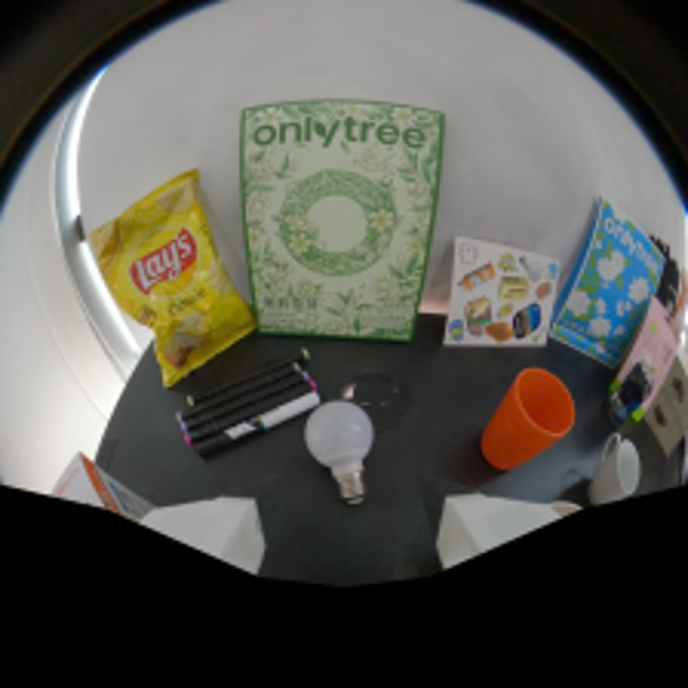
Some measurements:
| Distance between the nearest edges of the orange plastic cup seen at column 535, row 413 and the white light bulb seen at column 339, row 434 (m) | 0.112 |
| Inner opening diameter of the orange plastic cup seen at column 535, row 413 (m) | 0.069 |
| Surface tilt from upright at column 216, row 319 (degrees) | 2 |
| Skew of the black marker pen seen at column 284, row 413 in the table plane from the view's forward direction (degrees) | 56 |
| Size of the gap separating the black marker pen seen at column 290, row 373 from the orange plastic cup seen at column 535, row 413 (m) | 0.198 |
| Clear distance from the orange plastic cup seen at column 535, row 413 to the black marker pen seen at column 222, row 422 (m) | 0.178 |
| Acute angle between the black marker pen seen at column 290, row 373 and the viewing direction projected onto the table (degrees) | 57 |
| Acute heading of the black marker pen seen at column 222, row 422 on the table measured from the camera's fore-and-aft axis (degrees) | 58 |
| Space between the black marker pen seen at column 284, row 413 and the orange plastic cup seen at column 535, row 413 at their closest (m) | 0.168 |
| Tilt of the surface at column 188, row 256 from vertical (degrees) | 34 |
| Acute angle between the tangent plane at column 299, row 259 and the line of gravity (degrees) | 7 |
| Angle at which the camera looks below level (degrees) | 44 |
